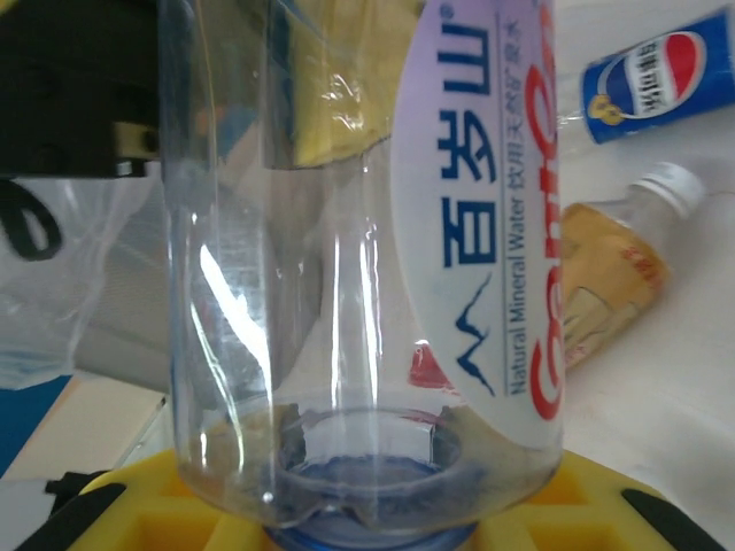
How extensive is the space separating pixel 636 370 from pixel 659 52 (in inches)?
7.17

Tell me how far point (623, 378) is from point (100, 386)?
25.34 inches

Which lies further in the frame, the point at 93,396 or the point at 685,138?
the point at 93,396

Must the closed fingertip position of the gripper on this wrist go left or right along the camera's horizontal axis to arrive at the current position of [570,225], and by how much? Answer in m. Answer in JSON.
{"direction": "right", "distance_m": 0.105}

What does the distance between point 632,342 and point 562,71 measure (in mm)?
265

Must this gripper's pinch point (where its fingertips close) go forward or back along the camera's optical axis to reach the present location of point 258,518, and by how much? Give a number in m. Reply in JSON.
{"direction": "back", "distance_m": 0.036}

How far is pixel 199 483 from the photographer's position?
0.063m

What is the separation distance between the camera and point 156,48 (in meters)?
0.112

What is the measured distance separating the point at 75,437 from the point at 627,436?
0.696 meters

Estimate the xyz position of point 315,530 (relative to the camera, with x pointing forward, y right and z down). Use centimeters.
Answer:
(5.5, -0.6, 3.2)

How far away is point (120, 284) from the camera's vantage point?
355 mm

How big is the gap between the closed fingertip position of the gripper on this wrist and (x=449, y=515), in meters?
0.037

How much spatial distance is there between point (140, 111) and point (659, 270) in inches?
9.04

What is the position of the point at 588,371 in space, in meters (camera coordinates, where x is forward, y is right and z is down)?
(0.254, 0.126, 0.054)

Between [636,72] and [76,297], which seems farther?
[76,297]

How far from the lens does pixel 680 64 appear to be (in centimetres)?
24.8

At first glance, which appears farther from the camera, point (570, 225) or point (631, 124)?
point (631, 124)

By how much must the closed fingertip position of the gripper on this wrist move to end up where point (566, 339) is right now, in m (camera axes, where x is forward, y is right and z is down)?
(0.125, 0.097, -0.003)

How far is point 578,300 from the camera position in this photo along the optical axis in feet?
0.713

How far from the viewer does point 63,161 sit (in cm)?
9.2

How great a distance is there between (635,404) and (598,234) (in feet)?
0.295

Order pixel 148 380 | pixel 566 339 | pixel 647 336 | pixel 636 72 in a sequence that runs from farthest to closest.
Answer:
pixel 148 380 → pixel 636 72 → pixel 647 336 → pixel 566 339

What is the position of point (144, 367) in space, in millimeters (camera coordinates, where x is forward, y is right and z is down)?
(409, -202, 84)

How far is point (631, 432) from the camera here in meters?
0.224

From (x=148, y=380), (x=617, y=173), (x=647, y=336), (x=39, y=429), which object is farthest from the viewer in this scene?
(x=39, y=429)

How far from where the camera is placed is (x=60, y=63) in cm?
9.1

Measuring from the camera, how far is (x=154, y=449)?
0.608 meters
